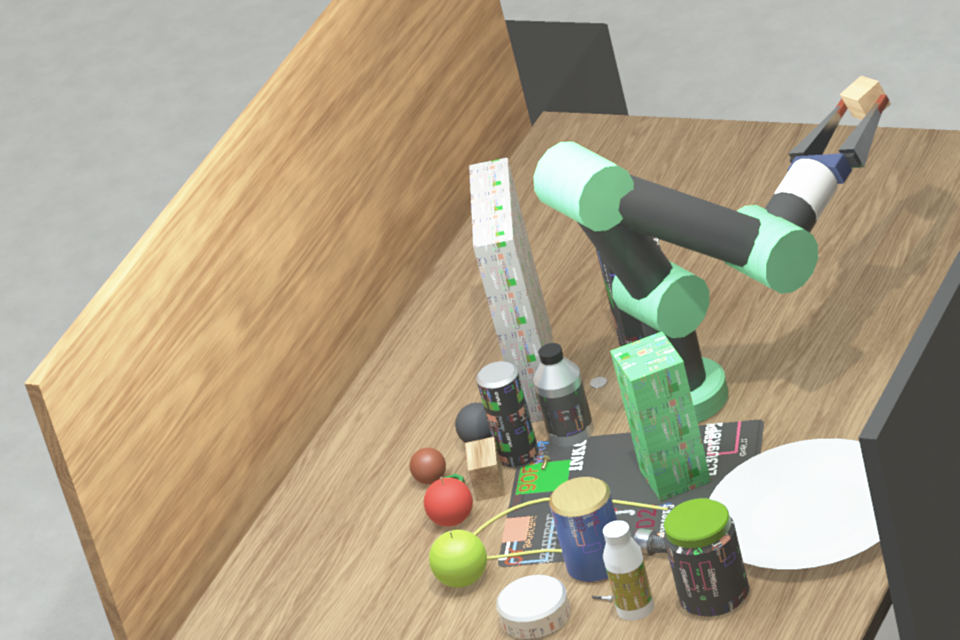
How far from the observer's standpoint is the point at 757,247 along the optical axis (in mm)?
4704

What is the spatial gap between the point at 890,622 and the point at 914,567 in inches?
58.63

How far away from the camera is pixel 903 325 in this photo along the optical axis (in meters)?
4.941

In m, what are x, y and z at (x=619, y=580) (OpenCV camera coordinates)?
(0.163, 0.305, 4.539)

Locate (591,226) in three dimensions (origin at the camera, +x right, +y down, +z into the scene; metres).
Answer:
(0.134, -0.112, 4.645)

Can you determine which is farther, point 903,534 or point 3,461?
point 3,461

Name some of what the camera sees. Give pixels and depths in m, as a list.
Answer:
- block [485, 469]: 4.806 m
- box [509, 273]: 4.817 m

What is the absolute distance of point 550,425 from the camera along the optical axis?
15.999 ft

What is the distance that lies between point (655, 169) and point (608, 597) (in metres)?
0.944

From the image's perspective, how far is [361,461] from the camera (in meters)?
4.958

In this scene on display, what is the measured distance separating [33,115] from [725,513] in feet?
10.449

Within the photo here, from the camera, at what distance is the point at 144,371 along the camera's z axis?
4.701 m

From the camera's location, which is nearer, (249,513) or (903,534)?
(903,534)

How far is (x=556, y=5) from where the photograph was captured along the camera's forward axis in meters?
7.316

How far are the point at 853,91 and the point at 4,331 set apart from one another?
2330mm

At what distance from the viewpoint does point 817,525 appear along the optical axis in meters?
4.635

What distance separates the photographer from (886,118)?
673.5 cm

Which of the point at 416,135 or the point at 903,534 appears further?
the point at 416,135
